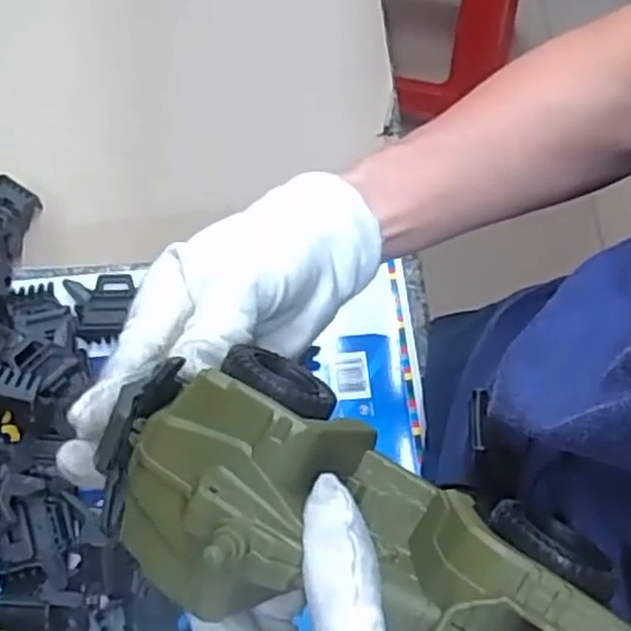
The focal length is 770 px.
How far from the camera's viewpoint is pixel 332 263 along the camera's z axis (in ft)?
1.150

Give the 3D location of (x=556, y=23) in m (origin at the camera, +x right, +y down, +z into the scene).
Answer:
(0.483, -0.585, 1.601)

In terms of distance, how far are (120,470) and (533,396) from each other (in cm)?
15.8

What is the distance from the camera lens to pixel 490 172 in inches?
14.68

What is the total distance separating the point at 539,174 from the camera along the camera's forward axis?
380mm

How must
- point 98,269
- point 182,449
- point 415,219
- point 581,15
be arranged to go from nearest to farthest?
point 182,449, point 415,219, point 98,269, point 581,15

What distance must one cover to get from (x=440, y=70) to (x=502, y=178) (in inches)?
46.62

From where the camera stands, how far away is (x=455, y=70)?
130.1 cm

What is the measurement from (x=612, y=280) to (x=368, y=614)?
0.655 ft

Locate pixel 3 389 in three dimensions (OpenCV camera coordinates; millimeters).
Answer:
(-192, 46, 467)

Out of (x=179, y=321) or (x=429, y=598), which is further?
(x=179, y=321)

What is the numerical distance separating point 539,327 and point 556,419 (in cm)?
6.4

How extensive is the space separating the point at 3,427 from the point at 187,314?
0.276 meters

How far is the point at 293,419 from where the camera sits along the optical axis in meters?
0.246

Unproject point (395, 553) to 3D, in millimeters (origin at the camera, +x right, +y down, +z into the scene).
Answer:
(27, 82, 265)

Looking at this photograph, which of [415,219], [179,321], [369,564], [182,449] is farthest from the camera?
[415,219]

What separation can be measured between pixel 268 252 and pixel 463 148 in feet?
0.351

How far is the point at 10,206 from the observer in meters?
0.586

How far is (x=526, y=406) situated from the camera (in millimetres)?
294

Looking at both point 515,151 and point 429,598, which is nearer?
point 429,598

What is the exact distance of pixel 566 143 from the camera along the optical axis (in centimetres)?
37.6

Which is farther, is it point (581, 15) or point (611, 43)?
point (581, 15)

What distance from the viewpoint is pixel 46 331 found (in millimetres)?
524
